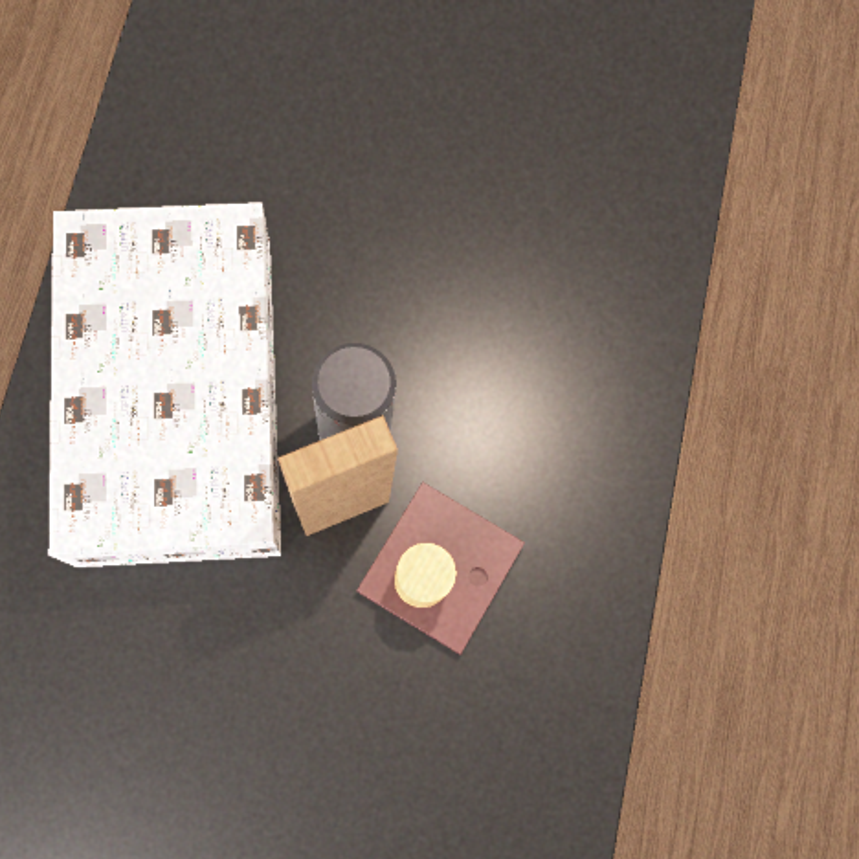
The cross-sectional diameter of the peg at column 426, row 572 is 0.039 m.
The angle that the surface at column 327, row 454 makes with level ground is 0 degrees.
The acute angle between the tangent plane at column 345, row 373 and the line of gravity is 90 degrees.
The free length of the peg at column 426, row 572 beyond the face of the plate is 0.050 m.
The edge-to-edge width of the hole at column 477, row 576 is 0.014 m.
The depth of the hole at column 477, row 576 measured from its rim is 0.005 m.
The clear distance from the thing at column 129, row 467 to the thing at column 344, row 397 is 0.031 m.
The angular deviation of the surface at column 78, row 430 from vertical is 90 degrees.
